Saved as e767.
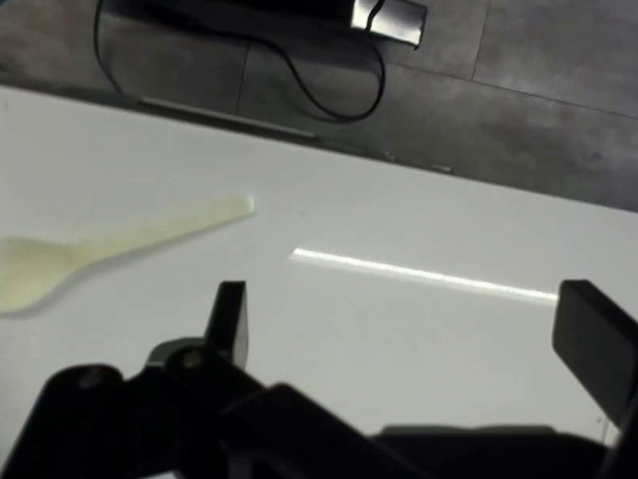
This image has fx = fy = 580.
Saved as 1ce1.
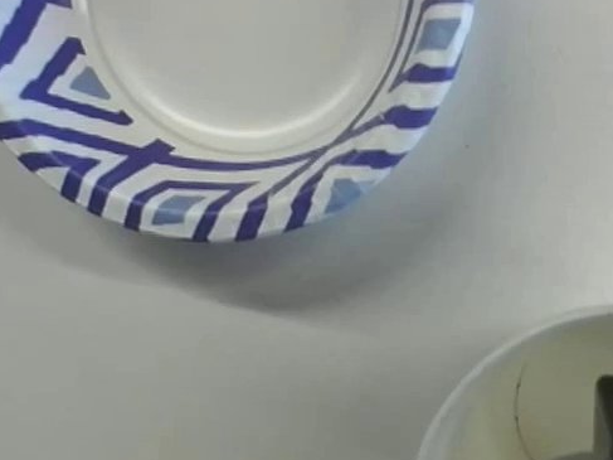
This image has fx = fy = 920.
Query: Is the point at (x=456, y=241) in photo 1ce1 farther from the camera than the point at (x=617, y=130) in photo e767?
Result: No.
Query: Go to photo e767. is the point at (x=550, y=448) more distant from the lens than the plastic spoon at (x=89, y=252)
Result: No.
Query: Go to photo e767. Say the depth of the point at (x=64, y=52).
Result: 108.2 cm.
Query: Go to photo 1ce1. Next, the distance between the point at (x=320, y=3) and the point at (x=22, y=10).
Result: 8.4 cm.
